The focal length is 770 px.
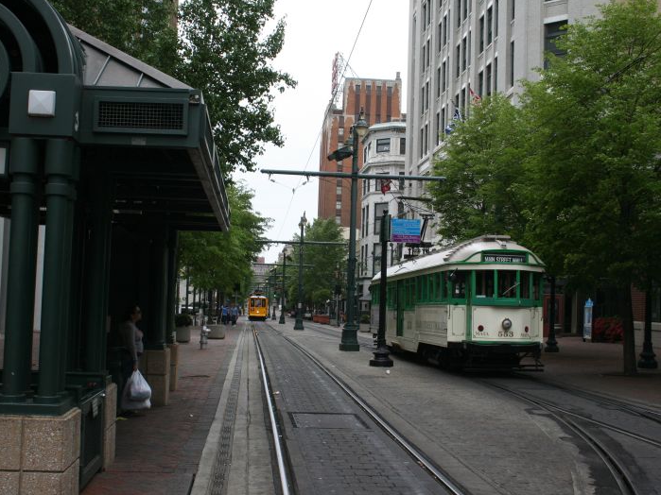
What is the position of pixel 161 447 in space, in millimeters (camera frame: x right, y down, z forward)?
(-1978, 2338, 8976)

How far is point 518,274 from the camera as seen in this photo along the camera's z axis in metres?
18.6

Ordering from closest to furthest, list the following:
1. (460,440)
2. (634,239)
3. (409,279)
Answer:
1. (460,440)
2. (634,239)
3. (409,279)

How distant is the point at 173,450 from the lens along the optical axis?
8836mm

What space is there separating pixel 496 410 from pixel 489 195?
14.8 meters

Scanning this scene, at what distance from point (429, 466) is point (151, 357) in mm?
5498

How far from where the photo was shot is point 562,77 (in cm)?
1900

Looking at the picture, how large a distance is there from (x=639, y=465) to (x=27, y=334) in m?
6.86

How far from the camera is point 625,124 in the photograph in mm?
17611

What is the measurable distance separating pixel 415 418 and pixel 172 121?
7.30 metres

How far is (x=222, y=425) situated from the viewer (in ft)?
35.7

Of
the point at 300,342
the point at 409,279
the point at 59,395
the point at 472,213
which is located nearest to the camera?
the point at 59,395

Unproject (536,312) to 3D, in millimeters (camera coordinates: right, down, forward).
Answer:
(5000, 1571, 18647)

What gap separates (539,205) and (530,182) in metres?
2.15

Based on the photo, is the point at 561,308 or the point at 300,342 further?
the point at 561,308

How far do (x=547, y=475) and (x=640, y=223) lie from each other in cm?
1143

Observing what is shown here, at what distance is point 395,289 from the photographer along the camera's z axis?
26376 mm

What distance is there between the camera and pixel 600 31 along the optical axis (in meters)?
19.4

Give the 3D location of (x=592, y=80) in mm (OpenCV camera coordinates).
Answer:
(6294, -4010, 18488)

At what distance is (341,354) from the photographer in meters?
26.8

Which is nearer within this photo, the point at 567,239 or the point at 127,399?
the point at 127,399

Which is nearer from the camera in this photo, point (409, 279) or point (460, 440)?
point (460, 440)

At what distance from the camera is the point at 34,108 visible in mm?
5974
